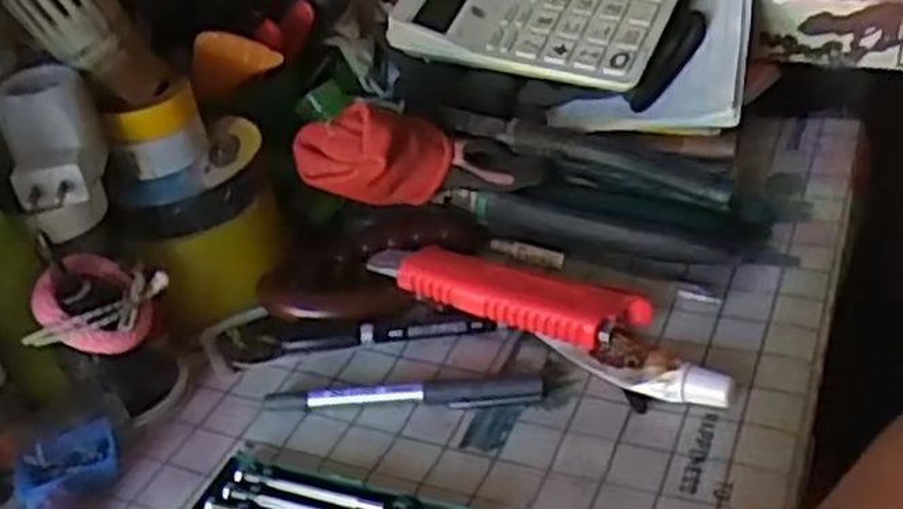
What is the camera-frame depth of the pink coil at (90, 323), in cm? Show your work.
Edge pixels: (30, 293), (157, 293)
Actual size across the view ≈ 5.9 cm
Size in the image = 157 - 30 = 127 px
Focal length ≈ 950 px
Depth = focal length · actual size / size in the image = 950 · 5.9 / 127 = 44.1 cm
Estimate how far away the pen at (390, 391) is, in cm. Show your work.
Edge pixels: (265, 402), (543, 390)
Actual size across the view ≈ 13.4 cm
Size in the image = √((543 - 265)² + (402 - 390)²) = 278 px
Depth = focal length · actual size / size in the image = 950 · 13.4 / 278 = 45.8 cm
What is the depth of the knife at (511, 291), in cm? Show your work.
Edge pixels: (368, 259), (648, 324)
Actual size across the view ≈ 15.0 cm
Size in the image = √((648 - 368)² + (324 - 259)²) = 287 px
Depth = focal length · actual size / size in the image = 950 · 15.0 / 287 = 49.7 cm
